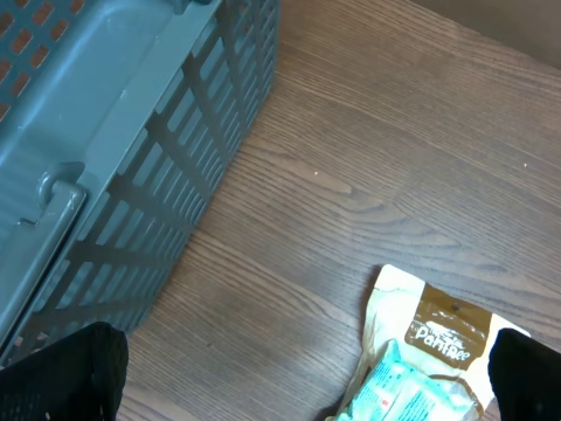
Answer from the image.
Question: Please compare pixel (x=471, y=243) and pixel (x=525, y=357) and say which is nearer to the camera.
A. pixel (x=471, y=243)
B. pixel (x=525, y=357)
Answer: B

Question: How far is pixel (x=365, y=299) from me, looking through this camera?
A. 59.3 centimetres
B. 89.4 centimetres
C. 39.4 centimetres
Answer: C

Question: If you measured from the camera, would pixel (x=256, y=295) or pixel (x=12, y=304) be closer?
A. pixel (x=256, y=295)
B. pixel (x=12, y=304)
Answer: B

